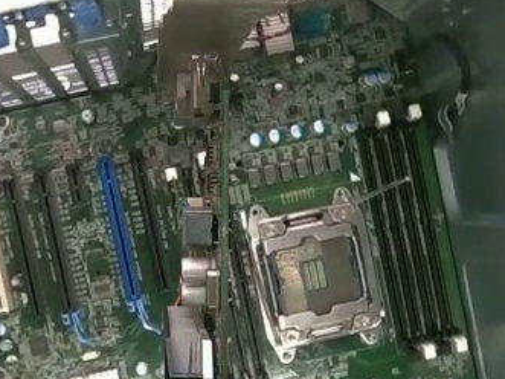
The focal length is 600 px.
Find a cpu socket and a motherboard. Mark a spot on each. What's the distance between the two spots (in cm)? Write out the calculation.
Cpu socket: pixel (310, 254), depth ~ 38.2 cm
Motherboard: pixel (60, 200), depth ~ 38.3 cm
Difference in the image plane ~ 16.3 cm
Depth difference = 38.3 - 38.2 = 0.1 cm
Straight-line distance = sqrt(difference in the image plane**2 + depth difference**2) = sqrt(16.3**2 + 0.1**2) = 16.3 cm
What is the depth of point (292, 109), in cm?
38.1
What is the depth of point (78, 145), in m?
0.383
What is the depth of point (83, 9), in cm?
26.1
